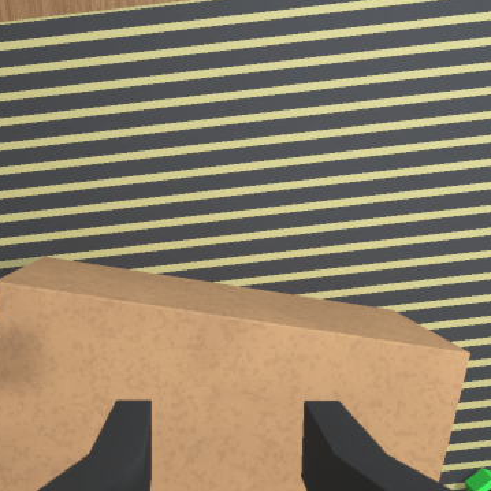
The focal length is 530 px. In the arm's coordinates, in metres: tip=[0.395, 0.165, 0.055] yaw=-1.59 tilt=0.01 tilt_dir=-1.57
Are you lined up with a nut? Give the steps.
Nut: pixel (488, 482)
Where the gripper would land: (205, 329)
Gap right in the image: about 0.195 m
Gap up in the image: about -0.128 m
Image right, in the arm's axes = (cos(yaw), sin(yaw)) = (cos(-1.59), sin(-1.59)) = (-0.019, -1.000)
Image up, in the arm's axes = (-sin(yaw), cos(yaw)) = (1.000, -0.019)
Move = gap right * image right + gap up * image up = 0.195 * (-0.019, -1.000) + (-0.128) * (1.000, -0.019) = (-0.132, -0.193) m
Target = tip + move = (0.395, 0.165) + (-0.132, -0.193) = (0.263, -0.028) m
Length of the move = sqrt((-0.132)^2 + (-0.193)^2) = 0.234 m
Lined up (within 0.02 m)? 0.234 >= 0.02, so no
